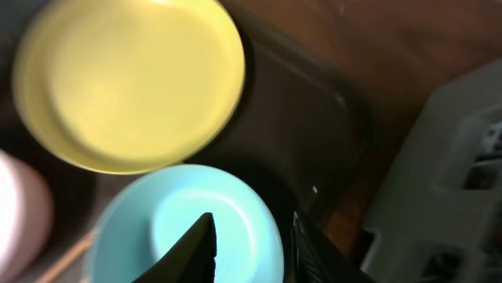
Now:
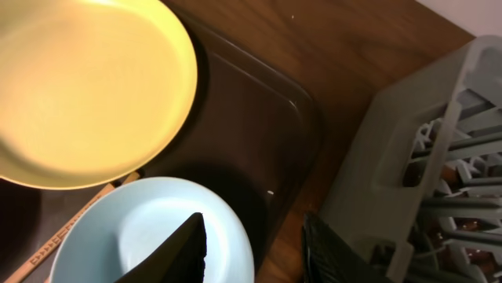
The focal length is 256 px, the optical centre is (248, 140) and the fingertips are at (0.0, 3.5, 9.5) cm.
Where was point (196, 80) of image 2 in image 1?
[243, 75]
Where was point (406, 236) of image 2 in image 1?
[478, 244]
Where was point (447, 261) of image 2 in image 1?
out of view
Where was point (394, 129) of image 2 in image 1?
[456, 128]
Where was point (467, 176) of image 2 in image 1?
out of view
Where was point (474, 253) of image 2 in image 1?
out of view
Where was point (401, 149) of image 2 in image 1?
[465, 151]
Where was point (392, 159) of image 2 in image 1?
[454, 160]
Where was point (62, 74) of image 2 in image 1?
[118, 68]
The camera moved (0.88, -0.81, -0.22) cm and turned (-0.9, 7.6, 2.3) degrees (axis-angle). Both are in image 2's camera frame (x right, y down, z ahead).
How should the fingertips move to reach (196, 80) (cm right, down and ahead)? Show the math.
Match in image 1: (243, 75)
Lens distortion: small
Without the rotation = (243, 75) rotated by (0.9, -7.6, -2.3) degrees = (206, 71)
Parallax in x = 206 − 196 = 10 px
Pixels from centre = 206 − 248 = -42 px
Depth = (focal length × move right − pixels from centre × move ahead) ÷ parallax = (256 × 0.88 − (-42) × (-0.22)) ÷ 10 = (225.28 − 9.24) ÷ 10 = 216.04 ÷ 10 = 21.6 cm
Right of the camera = (x − centre x) × depth ÷ focal length = (196 − 248) × 21.6 ÷ 256 = -4.4 cm
Down from the camera = (y − centre y) × depth ÷ focal length = (80 − 140) × 21.6 ÷ 256 = -5.1 cm
Offset = (right, down, depth) − fingertips = (-4.4, -5.1, 21.6) − (0.0, 3.5, 9.5) = (-4.4, -8.6, 12.1) cm
Between the fingers? no
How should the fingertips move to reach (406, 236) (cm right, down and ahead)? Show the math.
Match in image 1: (478, 244)
Lens distortion: small
Without the rotation = (478, 244) rotated by (0.9, -7.6, -2.3) degrees = (425, 222)
Parallax in x = 425 − 406 = 19 px
Pixels from centre = 425 − 248 = 177 px
Depth = (focal length × move right − pixels from centre × move ahead) ÷ parallax = (256 × 0.88 − 177 × (-0.22)) ÷ 19 = (225.28 − (-38.94)) ÷ 19 = 264.22 ÷ 19 = 13.9 cm
Right of the camera = (x − centre x) × depth ÷ focal length = (406 − 248) × 13.9 ÷ 256 = 8.6 cm
Down from the camera = (y − centre y) × depth ÷ focal length = (236 − 140) × 13.9 ÷ 256 = 5.2 cm
Offset = (right, down, depth) − fingertips = (8.6, 5.2, 13.9) − (0.0, 3.5, 9.5) = (8.6, 1.7, 4.4) cm
Between the fingers? no
